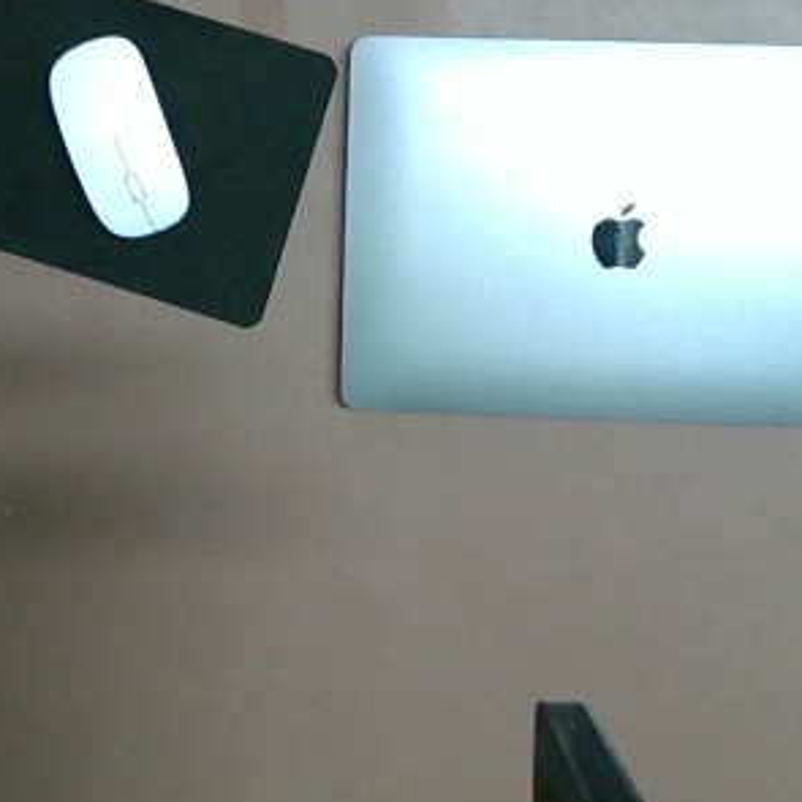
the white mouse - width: 5 cm.
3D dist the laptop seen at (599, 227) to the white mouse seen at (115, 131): 27 cm.
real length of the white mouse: 11 cm.
